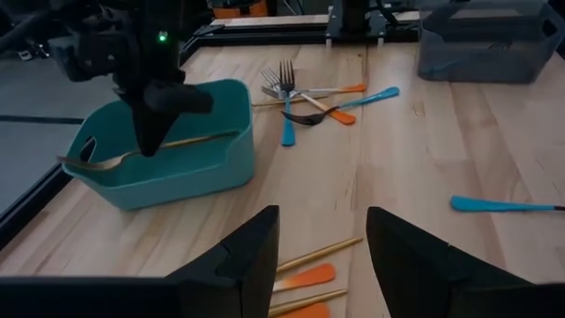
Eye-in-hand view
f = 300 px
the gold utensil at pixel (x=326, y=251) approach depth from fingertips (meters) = 0.154
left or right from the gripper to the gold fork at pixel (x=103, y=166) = left
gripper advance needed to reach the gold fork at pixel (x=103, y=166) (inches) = 8.7
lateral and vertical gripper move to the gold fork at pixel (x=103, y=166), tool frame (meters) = left by 0.232; down by 0.055
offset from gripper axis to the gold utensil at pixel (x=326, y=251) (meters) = right by 0.015; down by 0.119
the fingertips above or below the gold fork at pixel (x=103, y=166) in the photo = below
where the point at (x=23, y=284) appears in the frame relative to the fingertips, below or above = below
